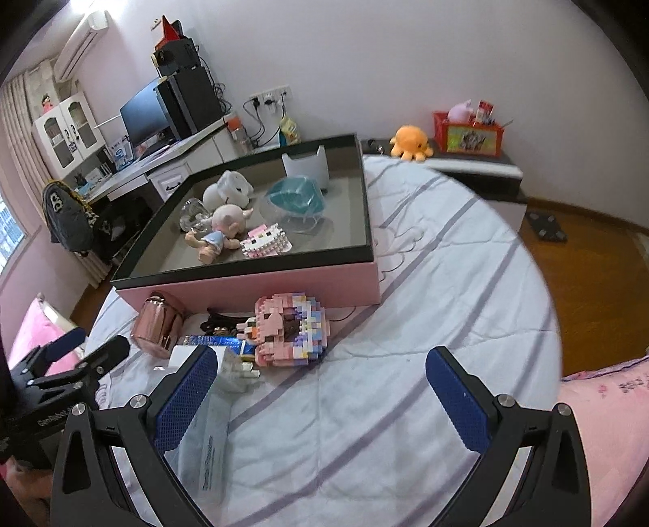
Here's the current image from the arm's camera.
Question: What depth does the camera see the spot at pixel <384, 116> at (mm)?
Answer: around 1081 mm

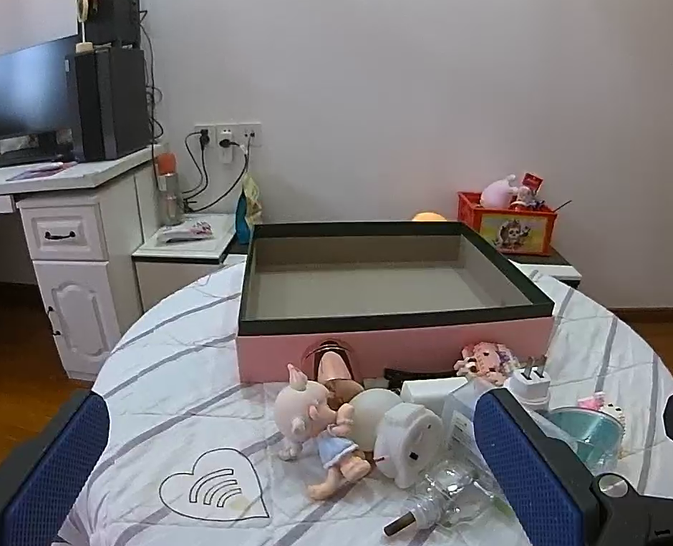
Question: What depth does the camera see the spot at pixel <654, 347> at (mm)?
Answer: around 1613 mm

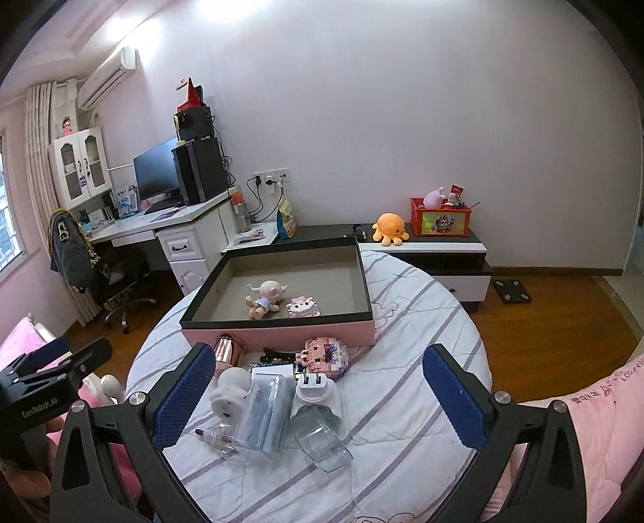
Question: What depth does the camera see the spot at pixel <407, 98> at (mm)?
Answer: around 1070 mm

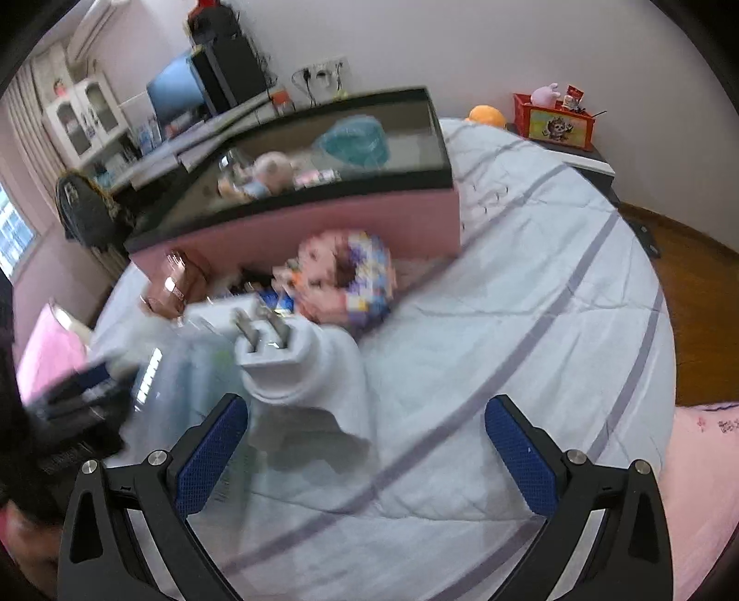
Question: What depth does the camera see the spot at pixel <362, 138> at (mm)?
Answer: around 200 mm

